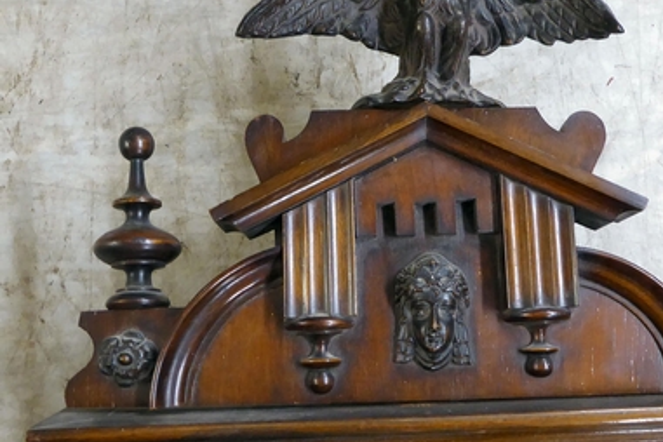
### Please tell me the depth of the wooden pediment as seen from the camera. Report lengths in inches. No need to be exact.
I'd say 31 in.

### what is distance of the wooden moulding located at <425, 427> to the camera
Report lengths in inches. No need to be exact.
Looks like 29 in.

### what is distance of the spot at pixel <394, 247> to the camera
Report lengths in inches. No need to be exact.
31 in or so.

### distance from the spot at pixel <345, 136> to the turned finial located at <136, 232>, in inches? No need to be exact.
Roughly 5 in in a straight line.

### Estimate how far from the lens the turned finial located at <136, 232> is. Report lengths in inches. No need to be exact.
The turned finial located at <136, 232> sits about 31 in away.

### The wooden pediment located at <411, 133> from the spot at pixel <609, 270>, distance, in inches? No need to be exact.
Around 5 in.

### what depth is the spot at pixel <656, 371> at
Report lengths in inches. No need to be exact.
Close to 31 in.

